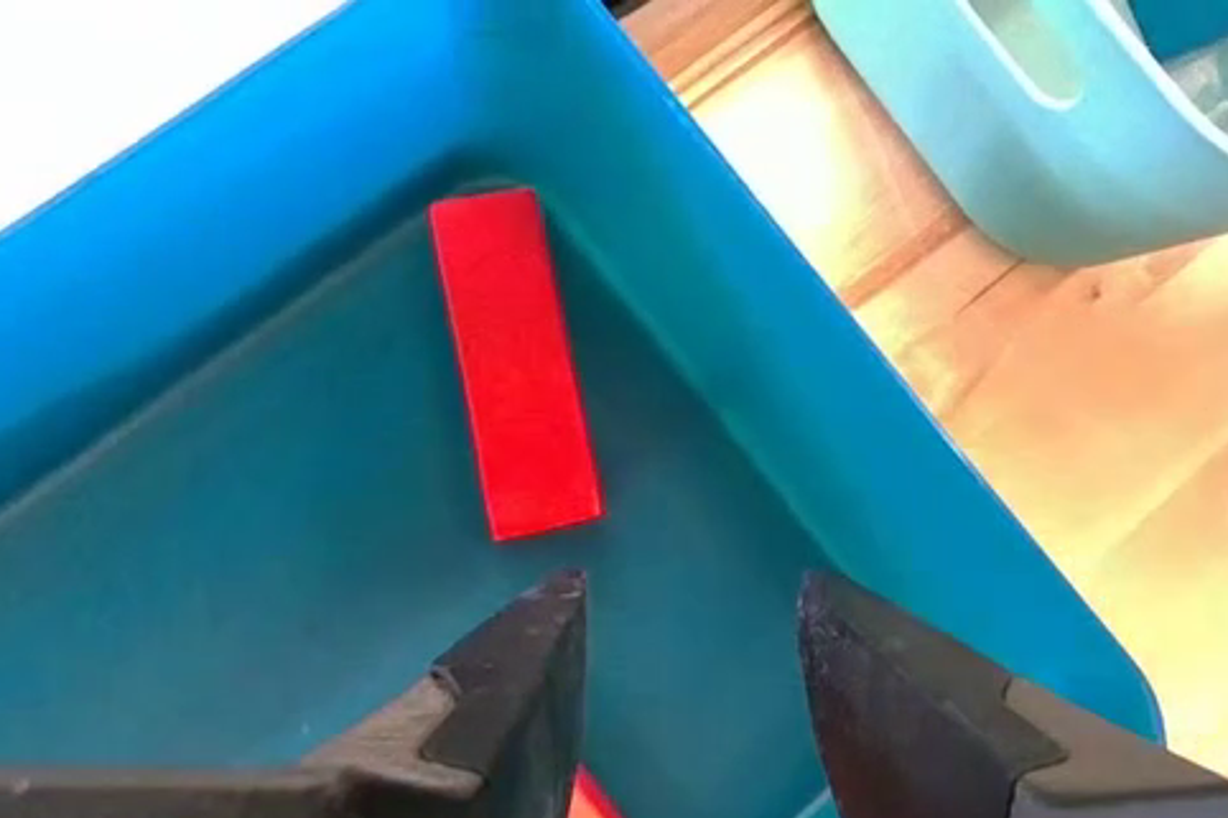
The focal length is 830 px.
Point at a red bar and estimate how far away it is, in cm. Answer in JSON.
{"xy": [513, 363], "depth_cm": 17.9}
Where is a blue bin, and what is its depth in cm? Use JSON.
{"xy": [834, 332], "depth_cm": 14.0}
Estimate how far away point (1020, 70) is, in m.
0.161
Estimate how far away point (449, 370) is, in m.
0.192
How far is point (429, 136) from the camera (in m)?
0.176
